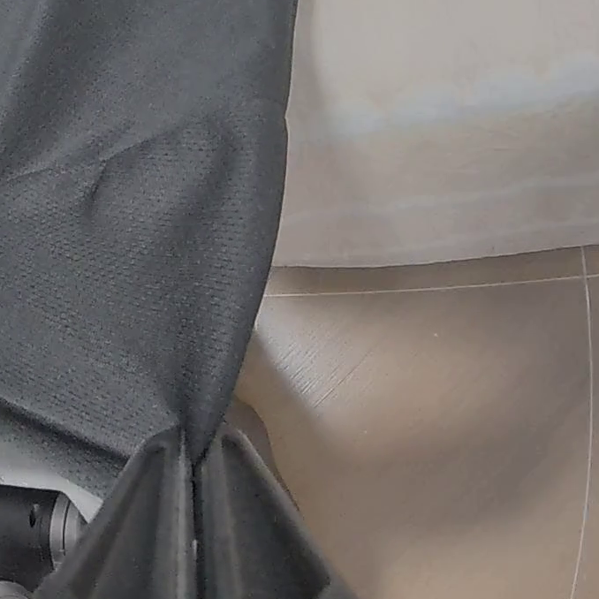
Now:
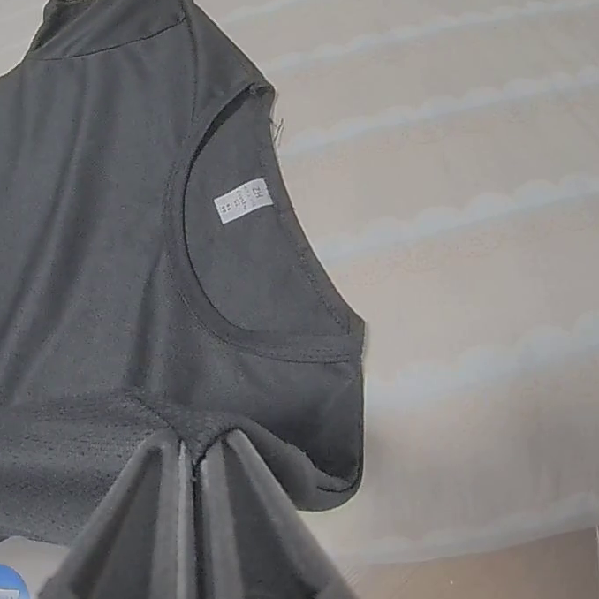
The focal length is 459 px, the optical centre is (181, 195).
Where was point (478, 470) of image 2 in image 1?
[454, 5]
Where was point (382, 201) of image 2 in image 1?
out of view
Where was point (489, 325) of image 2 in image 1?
out of view
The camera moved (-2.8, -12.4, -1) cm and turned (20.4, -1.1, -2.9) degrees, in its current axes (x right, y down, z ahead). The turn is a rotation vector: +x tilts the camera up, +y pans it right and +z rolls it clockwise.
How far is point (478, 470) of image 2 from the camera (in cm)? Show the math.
Same point in image 1: (454, 5)
Lens distortion: too large to triangulate
Depth ≈ 15.5 cm
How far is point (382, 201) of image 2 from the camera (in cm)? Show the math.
Same point in image 1: out of view, so can't triangulate
Depth ≈ 24.0 cm
